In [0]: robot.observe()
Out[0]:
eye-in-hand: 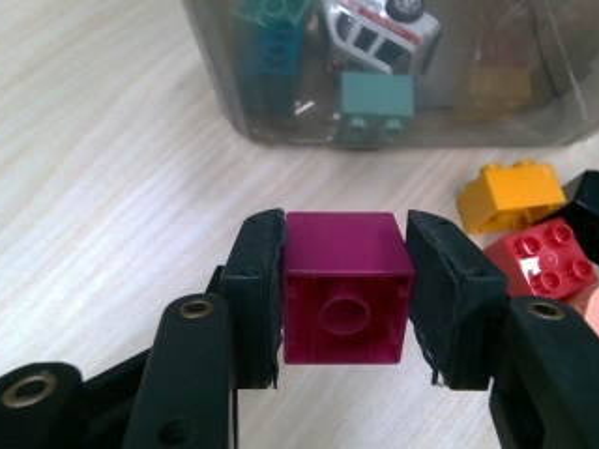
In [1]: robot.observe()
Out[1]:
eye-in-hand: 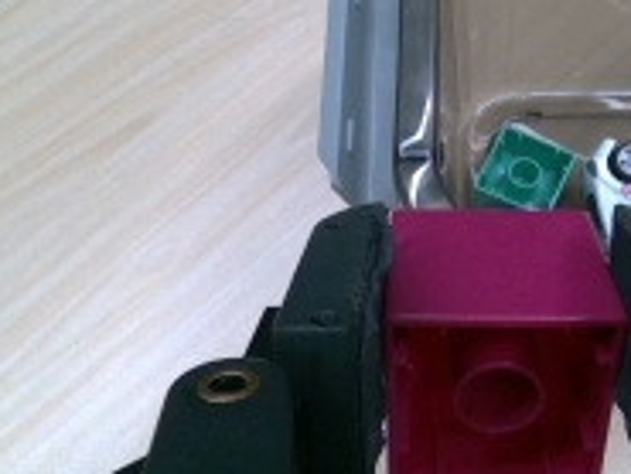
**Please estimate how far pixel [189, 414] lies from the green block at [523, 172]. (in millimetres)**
245 millimeters

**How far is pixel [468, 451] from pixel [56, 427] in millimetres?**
237 millimeters

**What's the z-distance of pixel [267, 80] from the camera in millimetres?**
353 millimeters

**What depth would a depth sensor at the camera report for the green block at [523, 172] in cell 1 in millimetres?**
290 millimeters

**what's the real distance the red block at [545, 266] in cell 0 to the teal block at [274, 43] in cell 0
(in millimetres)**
142 millimeters

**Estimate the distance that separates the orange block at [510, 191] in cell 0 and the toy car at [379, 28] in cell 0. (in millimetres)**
91 millimeters

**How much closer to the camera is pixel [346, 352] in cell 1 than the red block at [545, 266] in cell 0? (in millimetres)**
94 millimeters

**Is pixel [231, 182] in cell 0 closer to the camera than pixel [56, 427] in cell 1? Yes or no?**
yes

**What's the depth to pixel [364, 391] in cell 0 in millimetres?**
168 millimeters

